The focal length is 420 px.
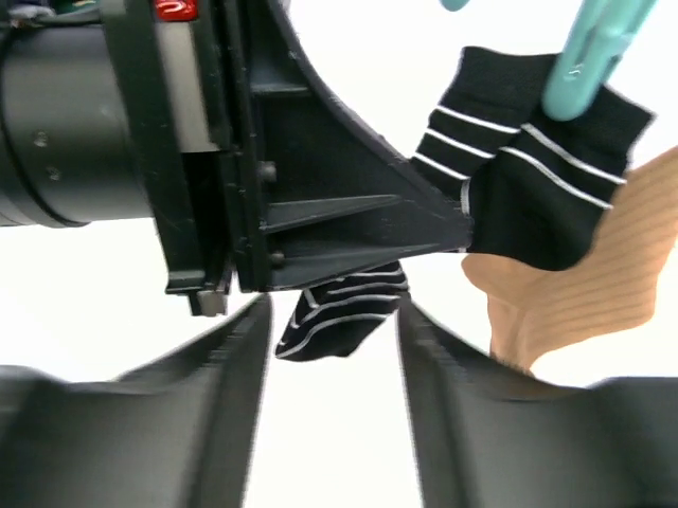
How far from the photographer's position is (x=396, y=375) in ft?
1.100

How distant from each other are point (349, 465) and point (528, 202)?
223 mm

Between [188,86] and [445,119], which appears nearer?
[188,86]

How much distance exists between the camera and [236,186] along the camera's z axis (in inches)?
4.56

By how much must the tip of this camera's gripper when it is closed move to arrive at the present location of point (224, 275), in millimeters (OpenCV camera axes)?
(-32, -11, -25)

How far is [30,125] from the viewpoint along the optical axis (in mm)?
102

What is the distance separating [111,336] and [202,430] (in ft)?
0.886

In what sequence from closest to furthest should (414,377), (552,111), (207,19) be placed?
1. (207,19)
2. (414,377)
3. (552,111)

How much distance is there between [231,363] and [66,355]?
10.28 inches

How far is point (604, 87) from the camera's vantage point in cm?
13.1

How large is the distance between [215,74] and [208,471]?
0.086 metres

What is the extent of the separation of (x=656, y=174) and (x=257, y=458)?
10.77 inches

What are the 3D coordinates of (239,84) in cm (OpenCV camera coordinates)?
(-2.5, -4.3, 10.4)

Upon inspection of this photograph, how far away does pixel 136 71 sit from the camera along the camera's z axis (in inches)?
3.56

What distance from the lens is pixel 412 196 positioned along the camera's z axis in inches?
5.60

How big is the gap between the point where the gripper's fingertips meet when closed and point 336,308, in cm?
2.6

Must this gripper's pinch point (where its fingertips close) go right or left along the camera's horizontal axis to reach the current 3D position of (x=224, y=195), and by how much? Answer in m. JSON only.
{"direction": "left", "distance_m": 0.030}

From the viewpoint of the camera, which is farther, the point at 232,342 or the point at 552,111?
the point at 552,111

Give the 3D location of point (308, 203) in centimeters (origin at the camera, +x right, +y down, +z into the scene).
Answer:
(-1.0, -1.6, 13.4)

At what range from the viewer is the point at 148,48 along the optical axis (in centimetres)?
8.9

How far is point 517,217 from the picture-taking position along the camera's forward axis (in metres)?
0.157

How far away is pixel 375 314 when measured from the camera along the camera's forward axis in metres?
0.183

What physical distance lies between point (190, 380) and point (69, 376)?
269mm

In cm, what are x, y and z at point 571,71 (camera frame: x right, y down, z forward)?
(7.3, -5.8, 13.0)

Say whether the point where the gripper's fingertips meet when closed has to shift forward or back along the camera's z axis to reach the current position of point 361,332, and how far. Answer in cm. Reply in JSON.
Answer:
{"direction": "forward", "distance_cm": 3.7}

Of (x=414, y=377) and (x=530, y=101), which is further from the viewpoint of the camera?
(x=530, y=101)

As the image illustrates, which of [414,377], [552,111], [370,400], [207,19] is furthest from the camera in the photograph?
[370,400]
